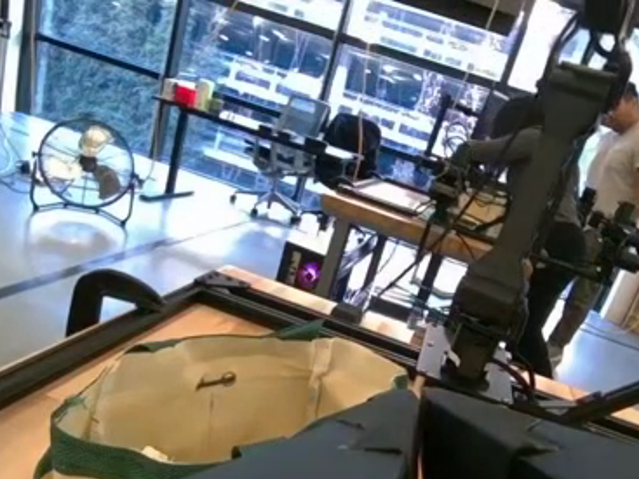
### Please estimate the fingertips' distance from the bag at (202, 398). Use cm. Reply in plain English.
It measures 27.7 cm.

